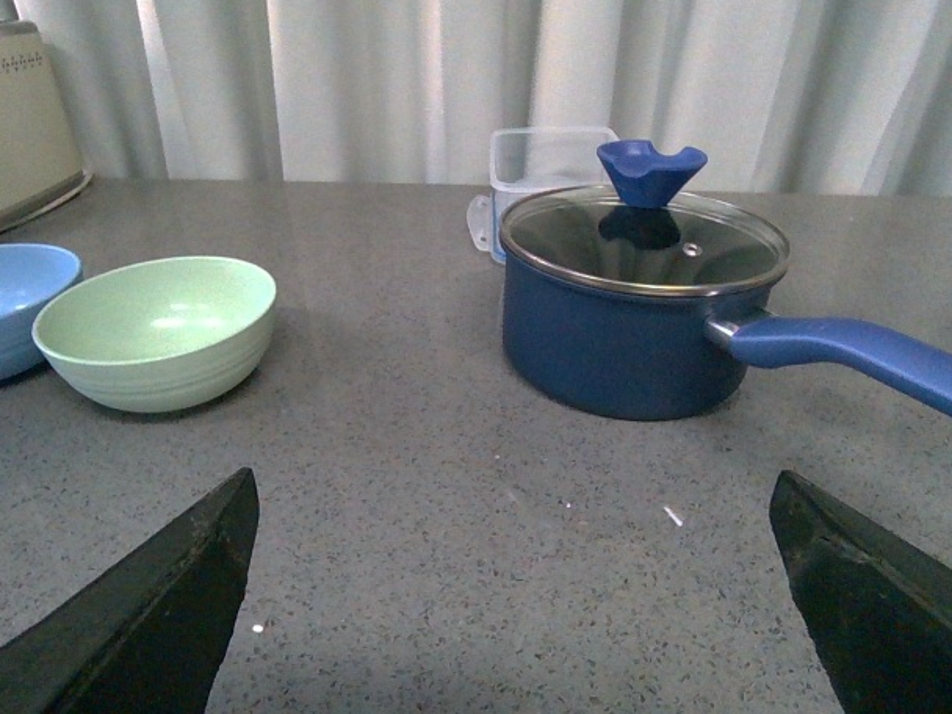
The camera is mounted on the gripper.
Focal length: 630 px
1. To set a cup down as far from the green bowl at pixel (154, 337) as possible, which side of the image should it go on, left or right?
Right.
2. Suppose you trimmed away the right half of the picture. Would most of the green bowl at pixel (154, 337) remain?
Yes.
